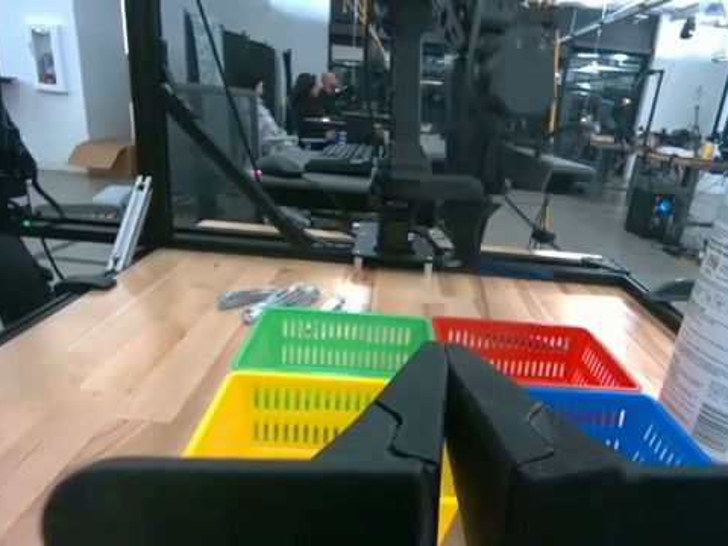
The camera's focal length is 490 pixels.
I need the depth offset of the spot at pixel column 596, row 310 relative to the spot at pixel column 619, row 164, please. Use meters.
-3.729 metres
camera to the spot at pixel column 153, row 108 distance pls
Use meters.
0.714 metres
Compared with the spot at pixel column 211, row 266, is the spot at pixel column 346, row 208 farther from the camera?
yes
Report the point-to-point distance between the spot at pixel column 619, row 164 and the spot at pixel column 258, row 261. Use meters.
4.539 metres
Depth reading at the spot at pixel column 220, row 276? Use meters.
0.683 metres
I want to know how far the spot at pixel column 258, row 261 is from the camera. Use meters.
0.748 metres
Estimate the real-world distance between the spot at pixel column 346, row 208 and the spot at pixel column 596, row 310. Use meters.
0.582 metres
